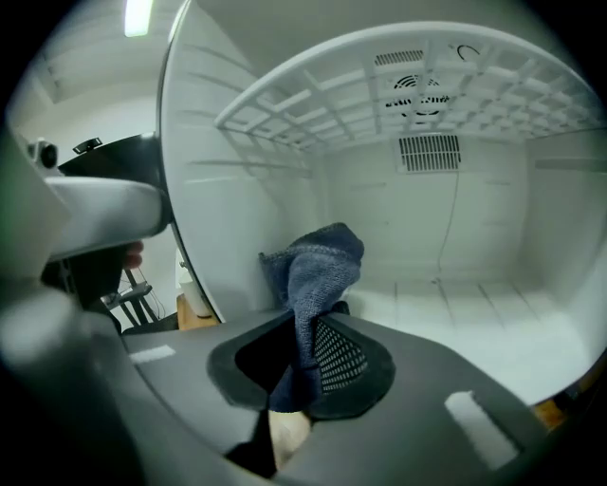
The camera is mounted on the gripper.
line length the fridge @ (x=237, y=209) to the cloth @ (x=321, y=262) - 76 mm
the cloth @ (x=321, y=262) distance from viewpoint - 104 mm
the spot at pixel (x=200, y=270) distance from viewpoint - 80 mm
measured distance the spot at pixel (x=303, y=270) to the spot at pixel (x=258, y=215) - 61 mm
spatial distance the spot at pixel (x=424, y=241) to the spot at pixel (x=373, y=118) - 186 mm
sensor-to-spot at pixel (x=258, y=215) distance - 122 mm
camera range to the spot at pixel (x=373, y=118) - 107 mm
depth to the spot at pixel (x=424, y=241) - 186 mm
